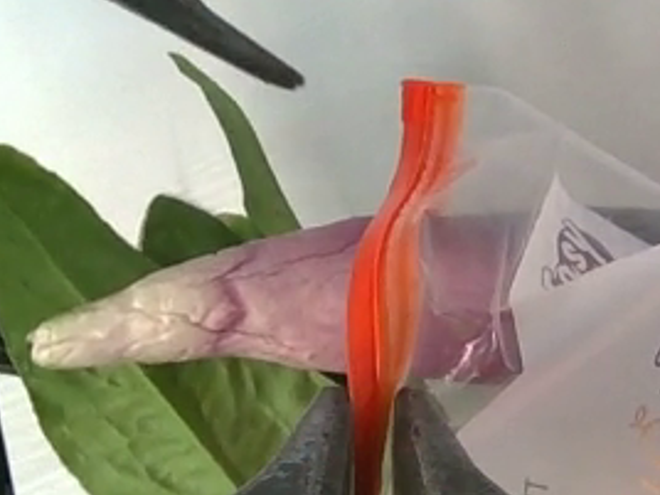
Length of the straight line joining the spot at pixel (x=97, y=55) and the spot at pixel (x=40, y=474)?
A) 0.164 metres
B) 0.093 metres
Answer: A)
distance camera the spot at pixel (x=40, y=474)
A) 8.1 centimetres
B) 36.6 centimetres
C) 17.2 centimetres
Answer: B)
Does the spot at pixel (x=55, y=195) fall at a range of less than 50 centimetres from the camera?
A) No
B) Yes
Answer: B)
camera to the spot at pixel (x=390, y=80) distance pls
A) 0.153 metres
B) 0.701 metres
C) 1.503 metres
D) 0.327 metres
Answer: D)
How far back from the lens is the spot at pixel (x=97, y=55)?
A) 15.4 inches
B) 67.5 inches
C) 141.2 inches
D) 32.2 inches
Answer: A)
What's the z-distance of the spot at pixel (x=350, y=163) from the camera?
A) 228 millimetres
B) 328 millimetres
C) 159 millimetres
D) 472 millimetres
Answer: B)
